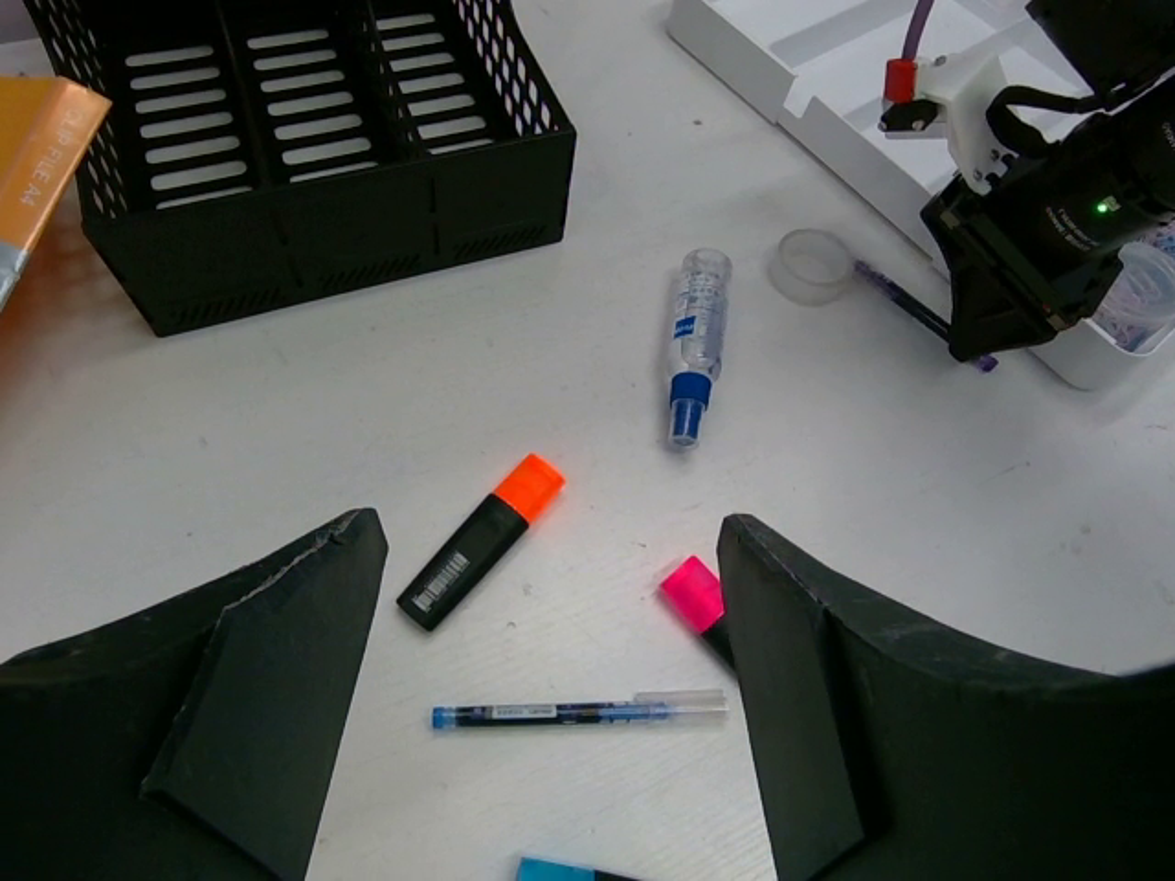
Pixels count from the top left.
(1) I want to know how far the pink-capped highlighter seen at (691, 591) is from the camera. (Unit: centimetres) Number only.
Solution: 36.1
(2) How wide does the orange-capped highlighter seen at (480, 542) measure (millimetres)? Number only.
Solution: 26
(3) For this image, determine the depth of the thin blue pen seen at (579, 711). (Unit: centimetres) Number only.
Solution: 33.8
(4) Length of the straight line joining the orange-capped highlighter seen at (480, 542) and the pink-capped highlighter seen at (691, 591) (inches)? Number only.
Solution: 4.3
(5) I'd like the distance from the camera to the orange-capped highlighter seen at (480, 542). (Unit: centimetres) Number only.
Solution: 36.2
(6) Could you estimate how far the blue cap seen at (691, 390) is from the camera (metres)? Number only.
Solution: 0.404
